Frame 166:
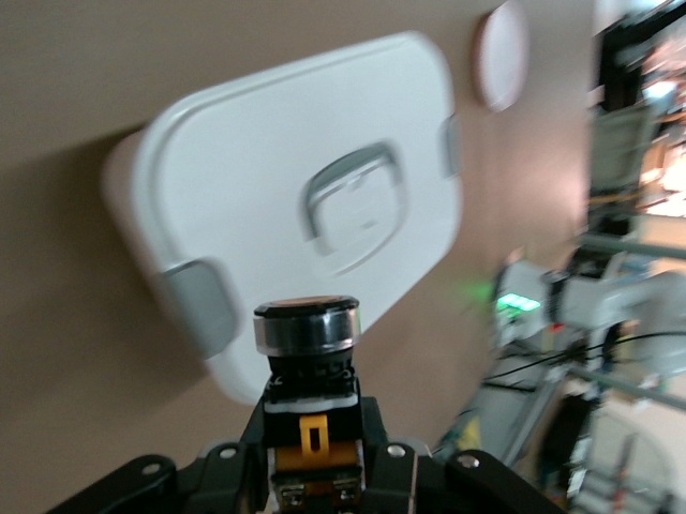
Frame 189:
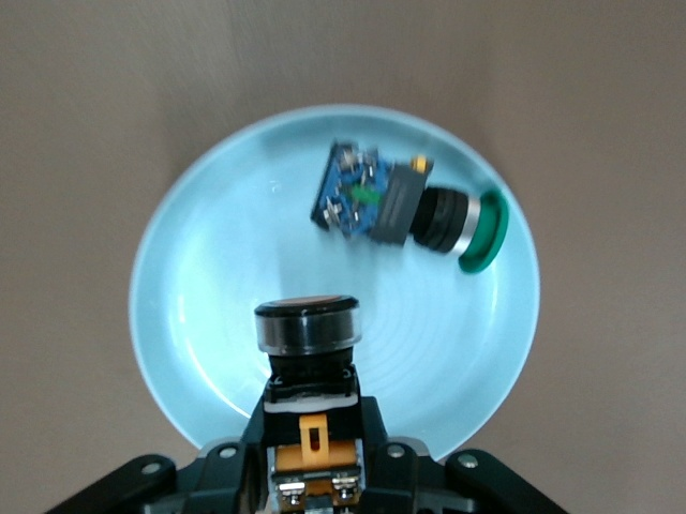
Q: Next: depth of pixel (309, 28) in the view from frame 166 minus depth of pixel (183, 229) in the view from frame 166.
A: Around 0.227 m deeper.
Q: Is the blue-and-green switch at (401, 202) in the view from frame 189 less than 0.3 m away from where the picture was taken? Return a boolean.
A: true
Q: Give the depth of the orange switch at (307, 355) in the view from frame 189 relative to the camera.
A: The orange switch at (307, 355) in the view from frame 189 sits about 0.134 m away.
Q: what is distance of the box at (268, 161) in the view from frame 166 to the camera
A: About 0.282 m from the camera.
